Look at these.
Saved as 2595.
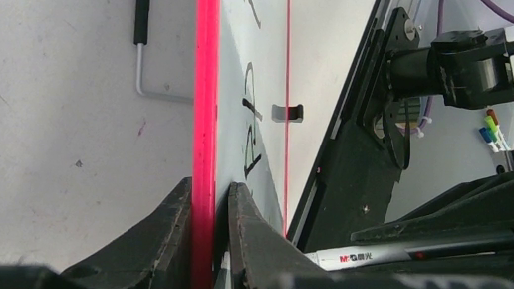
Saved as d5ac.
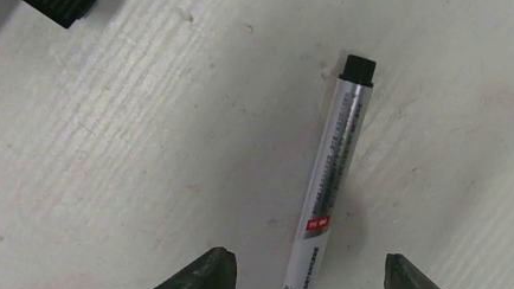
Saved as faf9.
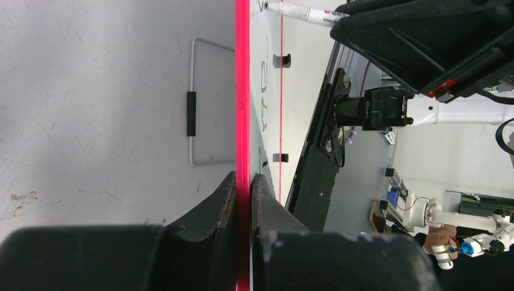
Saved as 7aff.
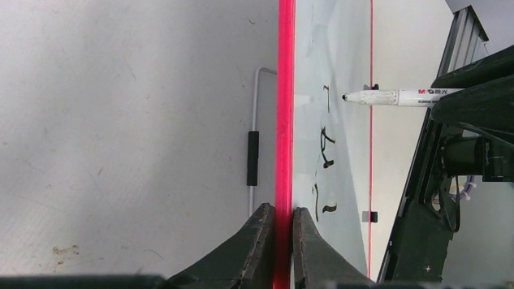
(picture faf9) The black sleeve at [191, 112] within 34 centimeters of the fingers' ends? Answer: Yes
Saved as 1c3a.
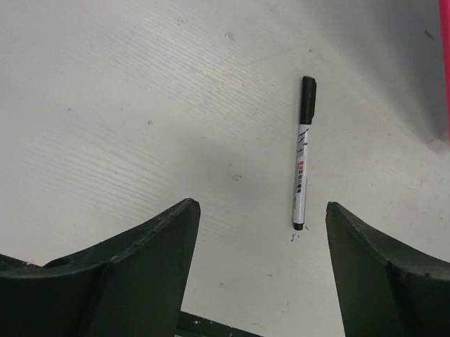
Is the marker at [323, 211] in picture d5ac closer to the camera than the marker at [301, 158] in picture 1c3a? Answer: Yes
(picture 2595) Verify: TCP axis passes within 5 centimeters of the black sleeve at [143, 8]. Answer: No
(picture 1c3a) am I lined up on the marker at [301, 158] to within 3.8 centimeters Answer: No
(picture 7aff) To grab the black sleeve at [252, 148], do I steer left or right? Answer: Left
